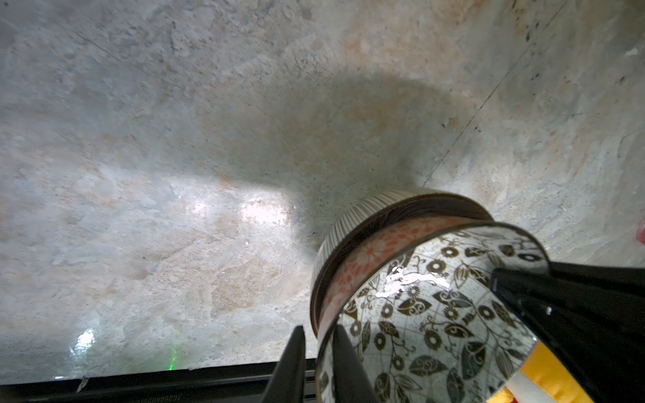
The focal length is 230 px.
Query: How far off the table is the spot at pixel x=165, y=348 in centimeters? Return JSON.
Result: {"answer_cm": 0.0}
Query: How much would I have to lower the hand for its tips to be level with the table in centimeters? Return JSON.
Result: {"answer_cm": 7.7}
